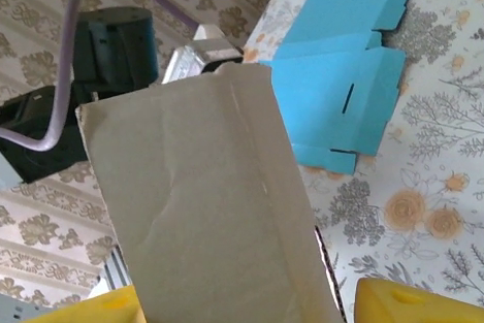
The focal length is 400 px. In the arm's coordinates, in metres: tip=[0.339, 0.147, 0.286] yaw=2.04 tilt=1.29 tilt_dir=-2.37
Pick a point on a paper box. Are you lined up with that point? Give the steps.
Paper box: at (191, 155)
Where the gripper would land if lowered straight down: (259, 298)
Gap right in the picture ≈ 0.017 m (as if seen from straight overhead; perspective puts the point's pixel left of the landing spot)
Gap up in the picture ≈ 0.014 m
Picture right, in the arm's axes = (cos(yaw), sin(yaw)) = (cos(2.04), sin(2.04)) = (-0.452, 0.892)
Picture up, in the arm's axes = (-sin(yaw), cos(yaw)) = (-0.892, -0.452)
Move = gap right × picture right + gap up × picture up = 0.017 × (-0.452, 0.892) + 0.014 × (-0.892, -0.452) = (-0.020, 0.009) m
New position = tip + move = (0.339, 0.147) + (-0.020, 0.009) = (0.319, 0.156) m
Distance to move = √((-0.020)² + 0.009²) = 0.022 m
Lined up (within 0.02 m)? 0.022 ≥ 0.02, so no
